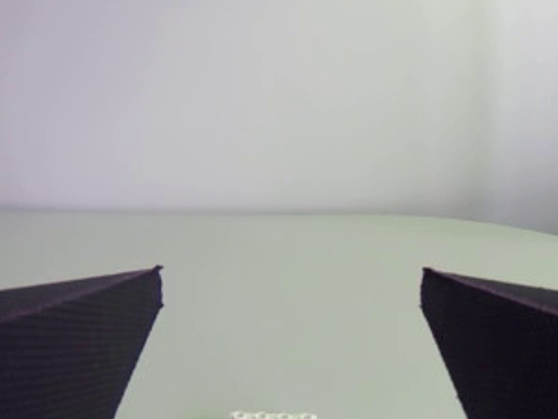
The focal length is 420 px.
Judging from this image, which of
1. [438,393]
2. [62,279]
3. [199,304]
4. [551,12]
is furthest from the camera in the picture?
[551,12]

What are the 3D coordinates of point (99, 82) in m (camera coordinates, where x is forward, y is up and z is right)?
(0.754, 0.243, -0.358)

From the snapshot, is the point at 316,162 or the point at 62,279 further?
the point at 316,162

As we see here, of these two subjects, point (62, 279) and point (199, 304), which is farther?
point (62, 279)

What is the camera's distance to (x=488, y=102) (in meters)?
0.740

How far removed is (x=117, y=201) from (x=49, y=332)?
0.814 meters

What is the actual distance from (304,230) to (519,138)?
48.4 centimetres

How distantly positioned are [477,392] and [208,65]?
29.45 inches

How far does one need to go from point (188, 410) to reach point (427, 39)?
28.18 inches

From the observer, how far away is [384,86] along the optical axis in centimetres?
74.1

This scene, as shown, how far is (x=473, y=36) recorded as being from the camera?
0.702 m

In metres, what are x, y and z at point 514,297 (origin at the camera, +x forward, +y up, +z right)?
(0.069, -0.017, 0.043)

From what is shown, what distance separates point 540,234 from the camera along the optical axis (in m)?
0.639

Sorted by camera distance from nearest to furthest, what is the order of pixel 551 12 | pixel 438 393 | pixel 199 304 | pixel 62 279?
1. pixel 438 393
2. pixel 199 304
3. pixel 62 279
4. pixel 551 12

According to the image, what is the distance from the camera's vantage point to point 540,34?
69.0 centimetres

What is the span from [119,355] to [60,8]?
33.94 inches

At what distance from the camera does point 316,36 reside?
71.8 centimetres

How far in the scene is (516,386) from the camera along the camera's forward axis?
6.5 centimetres

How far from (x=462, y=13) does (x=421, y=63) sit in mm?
135

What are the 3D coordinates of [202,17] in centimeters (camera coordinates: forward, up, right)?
(71.2, 35.0, -14.3)

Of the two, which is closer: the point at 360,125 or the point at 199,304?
the point at 199,304

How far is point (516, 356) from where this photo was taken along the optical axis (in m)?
0.066

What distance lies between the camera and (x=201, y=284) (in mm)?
530
